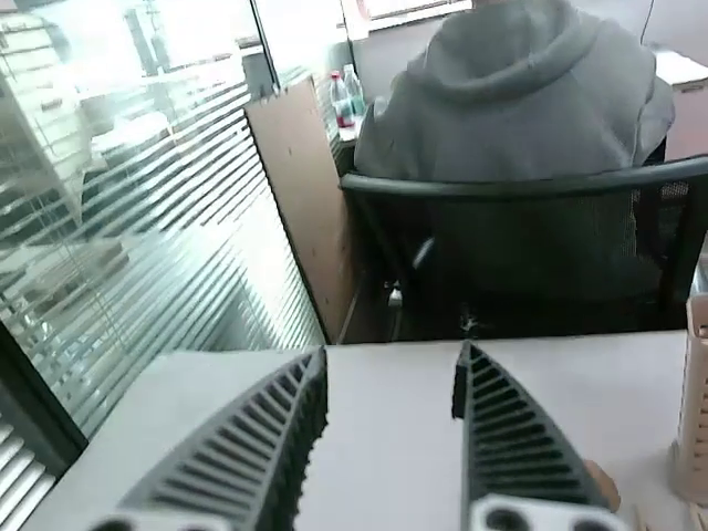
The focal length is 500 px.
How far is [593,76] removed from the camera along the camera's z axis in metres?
0.78

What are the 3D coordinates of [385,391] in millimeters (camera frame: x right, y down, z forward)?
(36, 149, 595)

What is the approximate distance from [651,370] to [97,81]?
0.81m

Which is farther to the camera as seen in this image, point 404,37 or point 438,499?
point 404,37

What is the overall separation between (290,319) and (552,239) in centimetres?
66.7

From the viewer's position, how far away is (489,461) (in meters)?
0.09

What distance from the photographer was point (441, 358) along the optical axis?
0.62 meters

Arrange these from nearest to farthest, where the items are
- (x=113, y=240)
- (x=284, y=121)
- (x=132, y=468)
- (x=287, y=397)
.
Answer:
(x=287, y=397)
(x=132, y=468)
(x=113, y=240)
(x=284, y=121)

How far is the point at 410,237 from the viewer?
91.8 centimetres

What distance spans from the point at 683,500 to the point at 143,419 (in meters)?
0.59

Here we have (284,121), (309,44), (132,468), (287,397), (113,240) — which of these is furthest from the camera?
(309,44)

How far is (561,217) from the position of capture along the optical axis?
0.75m

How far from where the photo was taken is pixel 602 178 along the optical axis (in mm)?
647

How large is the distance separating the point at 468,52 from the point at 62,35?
24.18 inches

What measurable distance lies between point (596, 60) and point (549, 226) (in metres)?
0.27

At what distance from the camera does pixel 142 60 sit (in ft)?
2.68

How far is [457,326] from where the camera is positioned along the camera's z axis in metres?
0.95

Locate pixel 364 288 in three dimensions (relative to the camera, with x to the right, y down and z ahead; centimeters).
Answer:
(3.1, 7.7, 171.0)

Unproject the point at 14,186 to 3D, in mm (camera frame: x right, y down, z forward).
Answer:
(-398, -93, 585)

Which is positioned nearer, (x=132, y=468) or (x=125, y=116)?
(x=132, y=468)

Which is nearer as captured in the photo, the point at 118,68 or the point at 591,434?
the point at 591,434

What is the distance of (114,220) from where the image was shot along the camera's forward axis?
72.8 centimetres

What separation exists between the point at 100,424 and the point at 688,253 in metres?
0.82
